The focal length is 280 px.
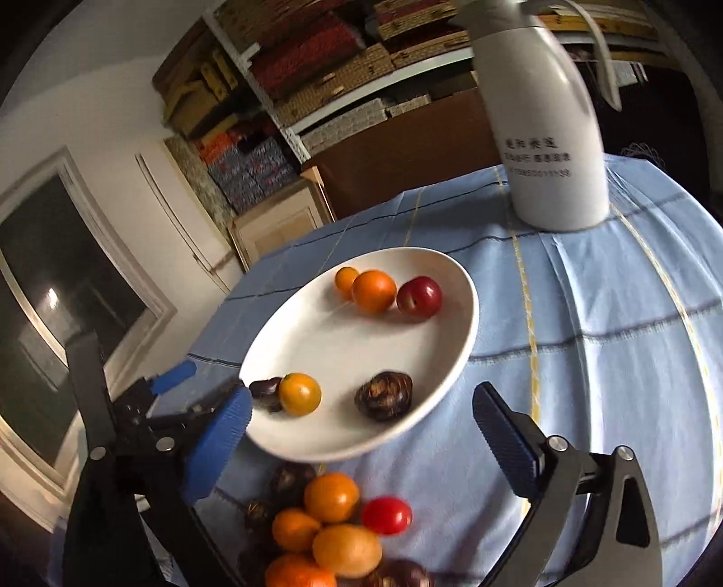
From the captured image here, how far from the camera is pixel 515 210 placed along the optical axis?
31.5 cm

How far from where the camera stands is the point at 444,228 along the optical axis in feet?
1.248

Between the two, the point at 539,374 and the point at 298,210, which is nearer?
the point at 539,374

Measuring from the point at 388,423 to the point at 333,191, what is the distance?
3.792 ft

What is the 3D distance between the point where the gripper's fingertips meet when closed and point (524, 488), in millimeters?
86

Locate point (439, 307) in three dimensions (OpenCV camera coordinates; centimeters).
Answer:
(6.7, 0.0, 24.0)

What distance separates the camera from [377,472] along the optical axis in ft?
0.575

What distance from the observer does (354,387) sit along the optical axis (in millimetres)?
240

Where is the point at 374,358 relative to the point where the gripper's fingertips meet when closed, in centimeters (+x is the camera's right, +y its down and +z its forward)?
(0.9, 1.1, 12.6)

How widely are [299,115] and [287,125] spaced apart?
8.0 centimetres

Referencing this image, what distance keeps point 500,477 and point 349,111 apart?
4.069ft

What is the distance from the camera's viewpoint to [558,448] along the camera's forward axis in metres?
0.060

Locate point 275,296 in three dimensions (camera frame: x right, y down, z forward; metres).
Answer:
(-0.159, -0.019, 0.487)

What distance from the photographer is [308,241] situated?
0.615 metres

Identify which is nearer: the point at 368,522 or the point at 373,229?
the point at 368,522

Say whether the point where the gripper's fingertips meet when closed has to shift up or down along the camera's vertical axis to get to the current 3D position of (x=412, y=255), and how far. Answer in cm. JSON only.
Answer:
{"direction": "up", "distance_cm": 9.5}

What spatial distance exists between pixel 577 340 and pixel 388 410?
0.498 ft

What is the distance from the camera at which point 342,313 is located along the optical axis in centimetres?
33.1

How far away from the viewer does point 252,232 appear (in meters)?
1.357

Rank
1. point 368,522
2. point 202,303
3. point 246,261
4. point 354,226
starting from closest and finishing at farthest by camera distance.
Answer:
point 368,522 < point 354,226 < point 202,303 < point 246,261

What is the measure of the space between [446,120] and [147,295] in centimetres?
156.1

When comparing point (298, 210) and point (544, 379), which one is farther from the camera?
point (298, 210)

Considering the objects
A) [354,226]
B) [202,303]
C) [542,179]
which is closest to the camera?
[542,179]

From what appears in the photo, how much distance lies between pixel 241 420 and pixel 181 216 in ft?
5.035

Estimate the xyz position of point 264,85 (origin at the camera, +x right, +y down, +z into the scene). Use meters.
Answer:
(-0.402, -0.900, 0.804)

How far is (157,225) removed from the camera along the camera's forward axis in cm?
108.6

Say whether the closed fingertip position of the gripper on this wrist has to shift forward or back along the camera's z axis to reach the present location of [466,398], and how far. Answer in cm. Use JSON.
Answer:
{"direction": "forward", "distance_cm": 5.7}
